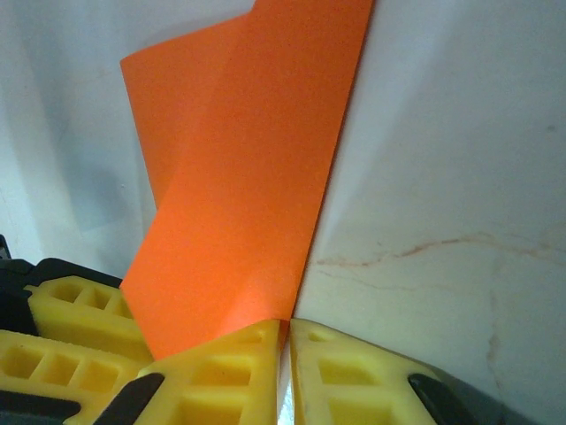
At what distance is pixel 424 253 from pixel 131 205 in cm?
12.0

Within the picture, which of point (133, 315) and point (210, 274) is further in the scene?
point (133, 315)

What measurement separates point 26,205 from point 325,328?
316 millimetres

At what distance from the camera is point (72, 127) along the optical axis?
16.3 cm

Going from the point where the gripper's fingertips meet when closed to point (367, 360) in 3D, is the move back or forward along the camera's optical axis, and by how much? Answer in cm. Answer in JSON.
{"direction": "back", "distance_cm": 2.4}

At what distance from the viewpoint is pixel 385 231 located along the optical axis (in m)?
0.066

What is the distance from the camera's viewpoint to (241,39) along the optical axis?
0.072 meters

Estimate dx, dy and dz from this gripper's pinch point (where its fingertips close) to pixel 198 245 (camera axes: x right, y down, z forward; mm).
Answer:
(-26, -24, 9)

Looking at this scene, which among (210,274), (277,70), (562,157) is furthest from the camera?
(210,274)

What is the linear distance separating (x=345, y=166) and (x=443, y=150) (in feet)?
0.061

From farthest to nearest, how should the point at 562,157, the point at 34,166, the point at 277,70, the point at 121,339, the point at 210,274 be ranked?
the point at 34,166
the point at 121,339
the point at 210,274
the point at 277,70
the point at 562,157

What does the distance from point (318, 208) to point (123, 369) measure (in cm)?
9.4

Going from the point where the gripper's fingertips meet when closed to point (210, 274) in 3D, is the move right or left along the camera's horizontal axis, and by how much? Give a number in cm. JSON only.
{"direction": "left", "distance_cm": 2.2}

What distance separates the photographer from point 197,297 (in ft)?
0.364

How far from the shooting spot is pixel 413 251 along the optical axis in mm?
63

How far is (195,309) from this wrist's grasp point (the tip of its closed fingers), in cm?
3.5

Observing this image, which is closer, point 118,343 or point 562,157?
point 562,157

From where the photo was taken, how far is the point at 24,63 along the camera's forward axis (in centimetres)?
18.6

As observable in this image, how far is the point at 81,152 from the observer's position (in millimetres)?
166

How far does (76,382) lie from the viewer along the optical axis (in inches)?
4.27

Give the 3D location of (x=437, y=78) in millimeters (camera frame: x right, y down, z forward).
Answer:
(23, -20, 52)

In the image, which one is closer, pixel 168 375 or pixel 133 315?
pixel 168 375

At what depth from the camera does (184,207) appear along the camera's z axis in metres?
0.103

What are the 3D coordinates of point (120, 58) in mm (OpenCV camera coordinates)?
(-53, -51, 113)

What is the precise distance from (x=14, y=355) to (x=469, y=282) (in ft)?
0.429

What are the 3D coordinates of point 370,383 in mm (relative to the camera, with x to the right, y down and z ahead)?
(18, 34, 69)
